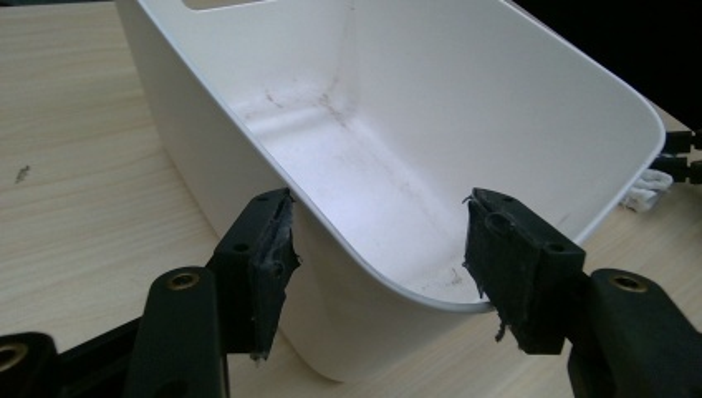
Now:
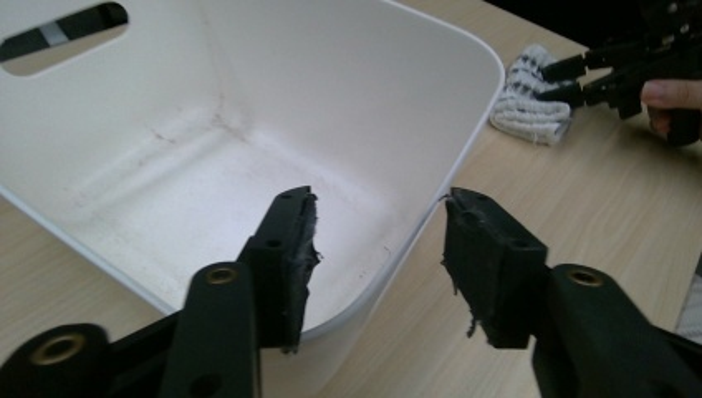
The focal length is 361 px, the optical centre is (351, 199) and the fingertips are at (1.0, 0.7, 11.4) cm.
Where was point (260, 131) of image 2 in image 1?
[361, 122]
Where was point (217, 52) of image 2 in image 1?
[347, 40]
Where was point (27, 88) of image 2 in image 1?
[189, 20]
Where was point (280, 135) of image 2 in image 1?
[379, 130]
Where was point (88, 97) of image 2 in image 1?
[231, 47]
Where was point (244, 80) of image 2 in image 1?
[362, 72]
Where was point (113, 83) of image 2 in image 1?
[254, 41]
